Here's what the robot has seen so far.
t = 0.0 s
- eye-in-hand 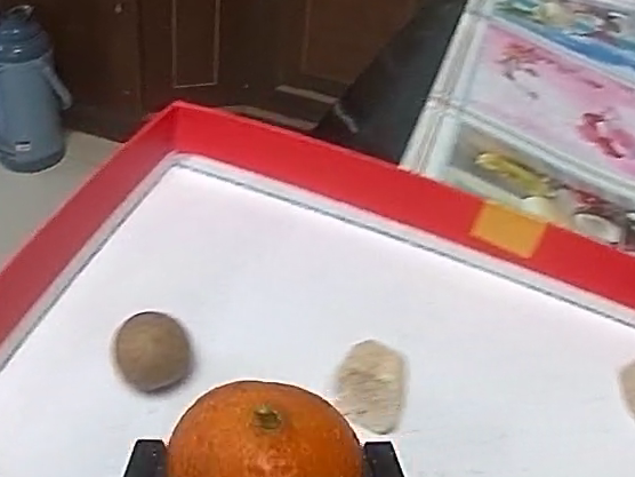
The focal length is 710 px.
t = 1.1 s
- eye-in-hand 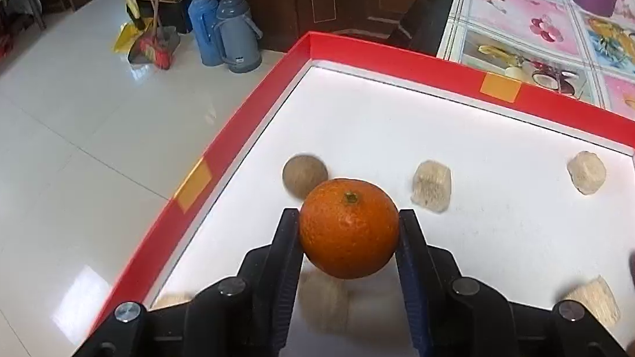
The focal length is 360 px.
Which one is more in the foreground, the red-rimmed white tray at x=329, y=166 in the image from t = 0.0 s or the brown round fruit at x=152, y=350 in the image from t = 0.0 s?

the brown round fruit

